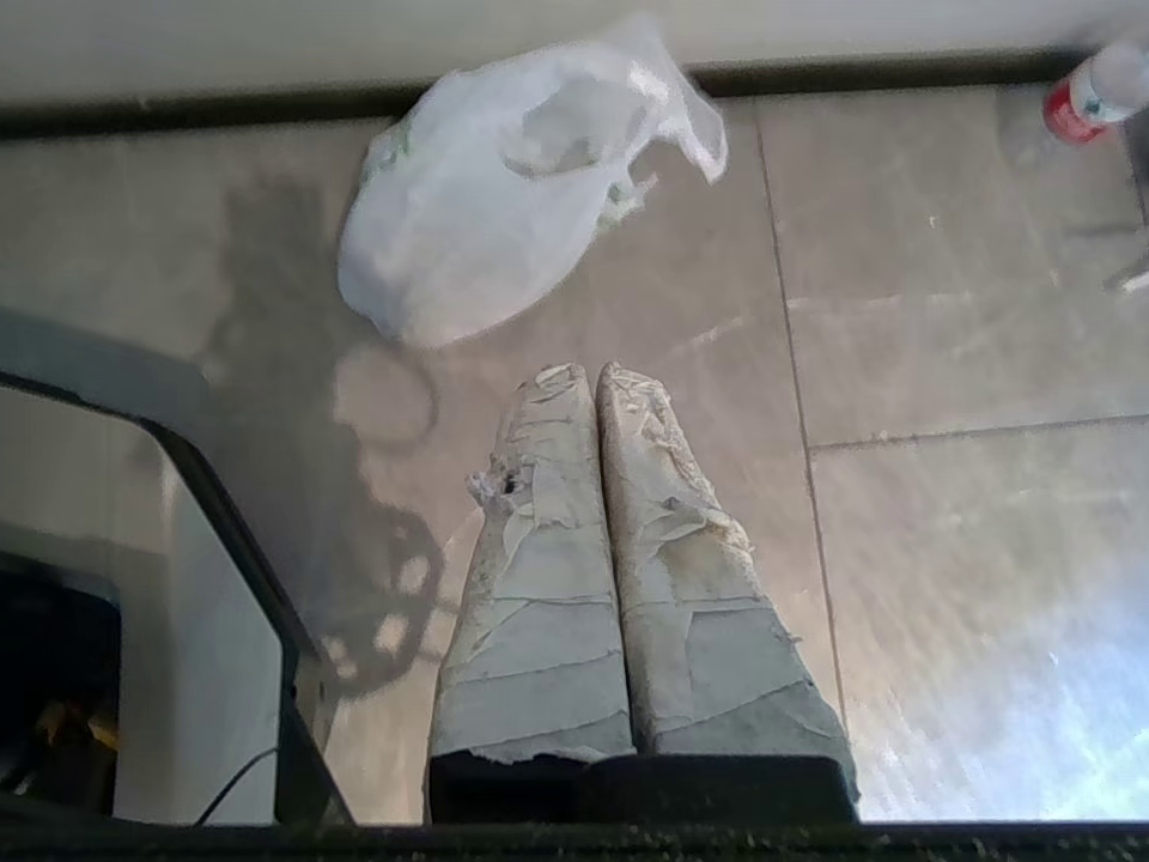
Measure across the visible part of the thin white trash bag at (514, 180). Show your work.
Physical span ≈ 15.2 cm
Endpoints: (444, 77), (573, 267)
Apparent span = sqrt((573 - 444)^2 + (267 - 77)^2) = 230 px
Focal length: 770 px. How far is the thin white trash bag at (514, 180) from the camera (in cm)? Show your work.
Distance from the camera = focal length * physical span / apparent span = 770 * 15.2 / 230 = 50.9 cm
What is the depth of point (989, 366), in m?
0.777
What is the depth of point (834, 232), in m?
0.783
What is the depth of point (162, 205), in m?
0.737
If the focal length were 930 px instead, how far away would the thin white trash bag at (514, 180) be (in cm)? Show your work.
Distance from the camera = focal length * physical span / apparent span = 930 * 15.2 / 230 = 61.5 cm
